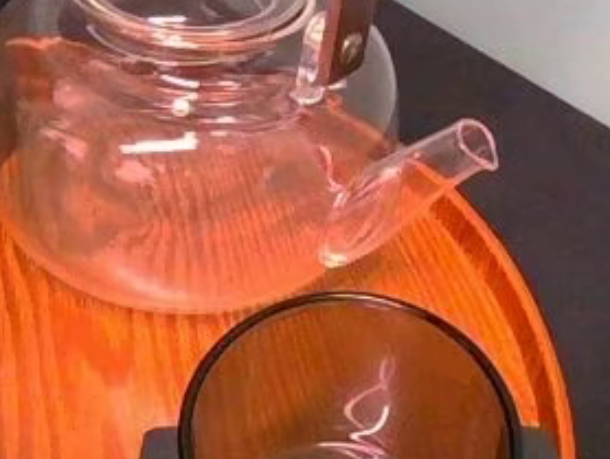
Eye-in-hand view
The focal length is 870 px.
Camera-to-teapot at (185, 128) range? No need to be exact. Spell it out.
twenty-five centimetres
Let me know the depth of pixel (569, 275). No need to be exact. Spell it out.
thirty-three centimetres
distance camera pixel (314, 231)
No need to be exact. Spell it out.
twenty-seven centimetres
Distance of pixel (453, 200) from the lens? No need to be exact. Spell it out.
thirty-two centimetres
What is the distance between the camera and pixel (538, 95)? No need to be exact. Spell it out.
forty-three centimetres
How far does pixel (393, 170) lie from the point of view of this shot? No need to be exact. Spell it out.
twenty-five centimetres
